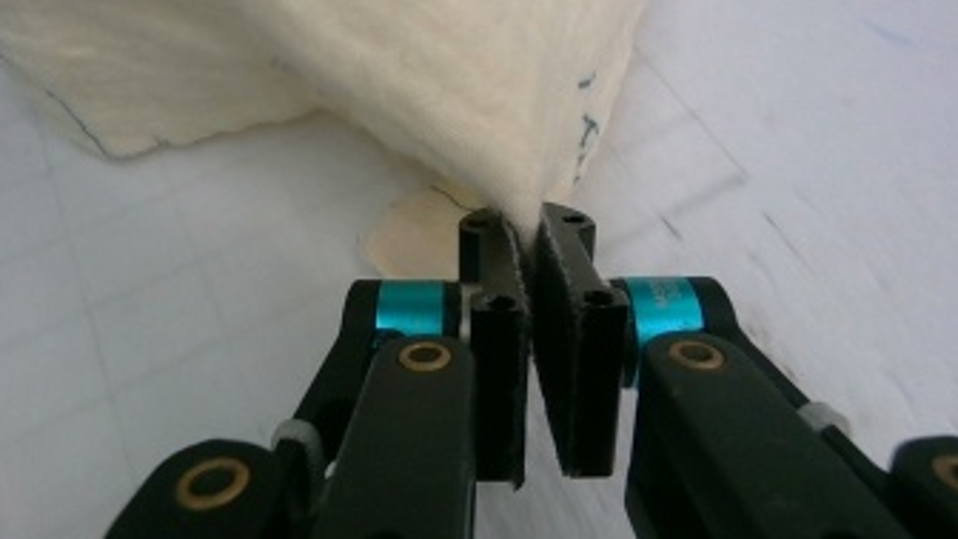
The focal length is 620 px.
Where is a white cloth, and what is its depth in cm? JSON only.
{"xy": [189, 15], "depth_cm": 10.2}
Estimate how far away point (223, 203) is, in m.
0.142
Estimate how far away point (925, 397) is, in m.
0.122
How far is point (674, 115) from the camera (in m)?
0.154
